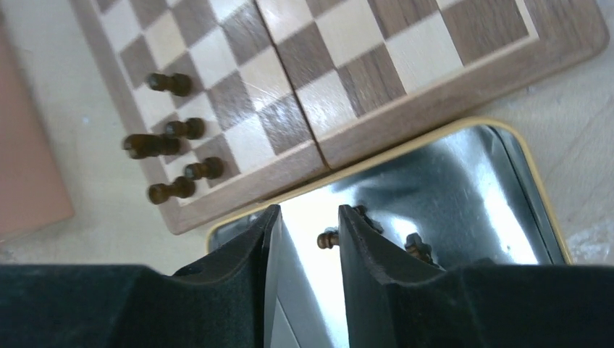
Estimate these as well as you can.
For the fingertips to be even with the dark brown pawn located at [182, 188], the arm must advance 5.1 centimetres.
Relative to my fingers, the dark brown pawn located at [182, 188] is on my left.
